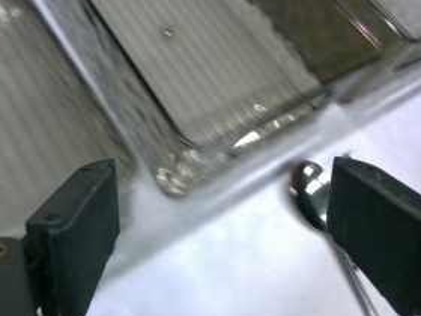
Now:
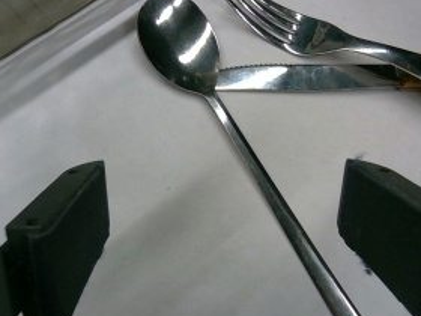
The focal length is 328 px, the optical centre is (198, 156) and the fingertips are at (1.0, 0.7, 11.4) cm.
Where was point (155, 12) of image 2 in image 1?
[307, 181]
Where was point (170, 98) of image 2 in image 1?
[304, 232]
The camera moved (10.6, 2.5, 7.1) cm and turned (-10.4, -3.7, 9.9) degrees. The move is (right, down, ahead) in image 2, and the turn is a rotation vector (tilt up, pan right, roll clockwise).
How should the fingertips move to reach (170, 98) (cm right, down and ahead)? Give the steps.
Match in image 1: (304, 232)
Lens distortion: small
Without the rotation = (304, 232) rotated by (10.4, 3.7, -9.9) degrees = (332, 151)
Parallax in x = 332 - 170 = 162 px
Pixels from centre = 332 - 198 = 134 px
Depth = (focal length * move right - pixels from centre * move ahead) / parallax = (328 * 10.6 - 134 * 7.1) / 162 = (3476.8 - 951.4) / 162 = 2525.4 / 162 = 15.6 cm
Right of the camera = (x - centre x) * depth / focal length = (170 - 198) * 15.6 / 328 = -1.3 cm
Down from the camera = (y - centre y) * depth / focal length = (98 - 156) * 15.6 / 328 = -2.8 cm
Offset = (right, down, depth) - fingertips = (-1.3, -2.8, 15.6) - (1.0, 0.7, 11.4) = (-2.3, -3.5, 4.2) cm
Would closing now pinch that exact spot? no
